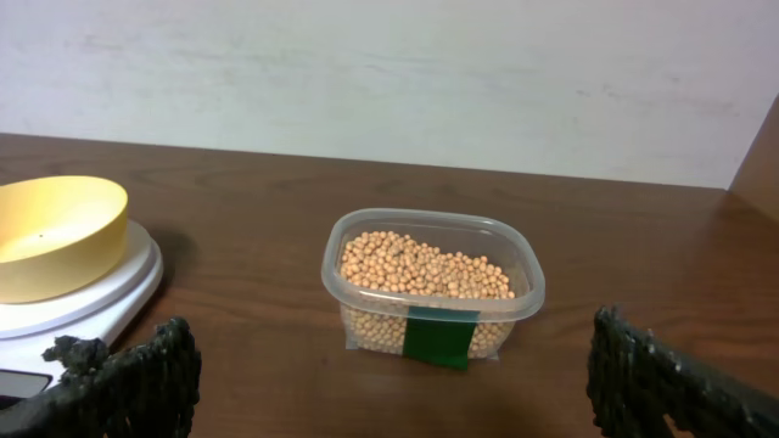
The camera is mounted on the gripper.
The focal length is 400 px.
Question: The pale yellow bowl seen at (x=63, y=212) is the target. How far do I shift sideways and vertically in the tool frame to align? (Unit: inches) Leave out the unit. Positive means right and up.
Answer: [-10.7, -2.4]

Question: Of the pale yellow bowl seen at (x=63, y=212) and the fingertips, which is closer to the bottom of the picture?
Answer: the fingertips

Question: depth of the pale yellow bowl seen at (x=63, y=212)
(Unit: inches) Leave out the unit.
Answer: 13.0

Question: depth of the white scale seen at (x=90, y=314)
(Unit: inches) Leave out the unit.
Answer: 11.0

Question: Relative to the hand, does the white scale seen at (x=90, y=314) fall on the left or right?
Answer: left

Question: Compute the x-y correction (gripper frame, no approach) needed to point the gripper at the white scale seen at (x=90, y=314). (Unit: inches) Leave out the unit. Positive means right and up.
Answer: [-8.3, -4.3]

